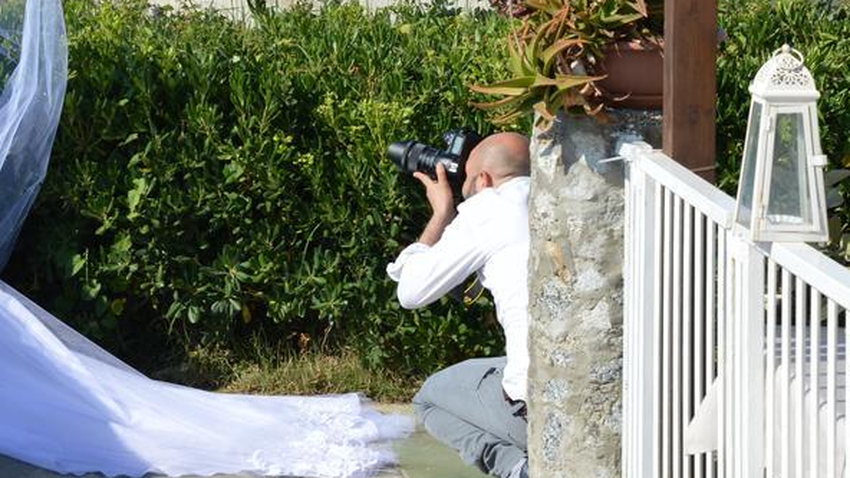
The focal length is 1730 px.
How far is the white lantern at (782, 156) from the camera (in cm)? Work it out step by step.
Opposite edges: (782, 45), (782, 242)
Physical size ≈ 38.8 cm
Apparent size = 242 − 45 = 197 px
Distance = focal length × physical size / apparent size = 1730 × 38.8 / 197 = 340.7 cm
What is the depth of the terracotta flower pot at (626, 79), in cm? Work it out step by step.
Opposite edges: (632, 40), (631, 108)
Physical size ≈ 17.7 cm
Apparent size = √((632 − 631)² + (108 − 40)²) = 68 px
Distance = focal length × physical size / apparent size = 1730 × 17.7 / 68 = 450.3 cm
